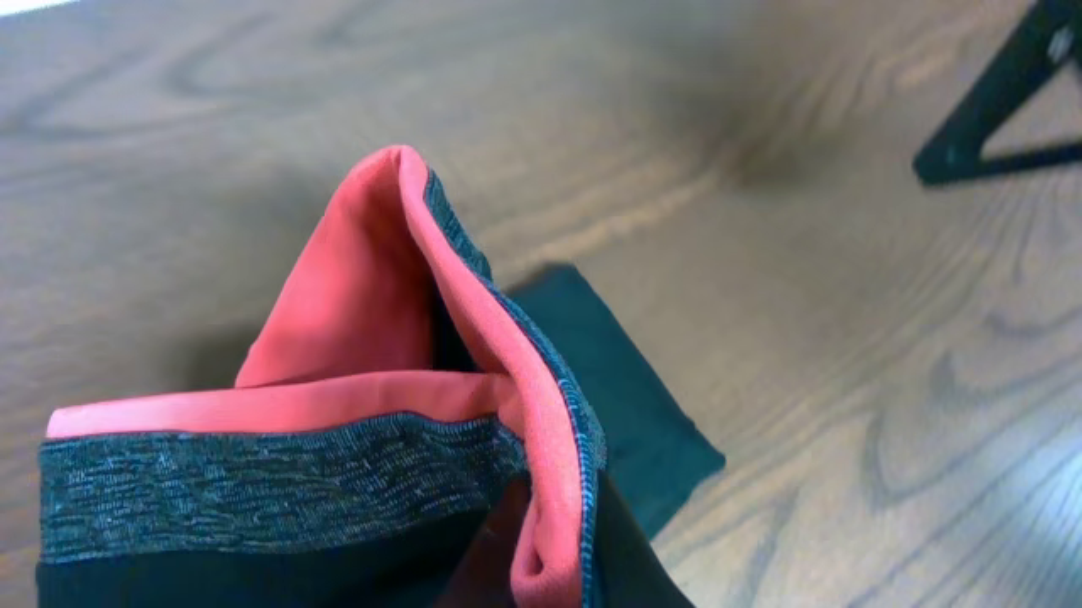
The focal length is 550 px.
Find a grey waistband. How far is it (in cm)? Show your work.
Pixel: (332, 488)
Endpoints: (277, 435), (286, 551)
Span in the image = √((286 - 277)² + (551 - 435)²) = 116 px
True span ≈ 3.8 cm
Distance = focal length × true span / span in the image = 550 × 3.8 / 116 = 18.0 cm
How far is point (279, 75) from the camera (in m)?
0.377
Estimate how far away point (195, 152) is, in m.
0.340
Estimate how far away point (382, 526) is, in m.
0.177
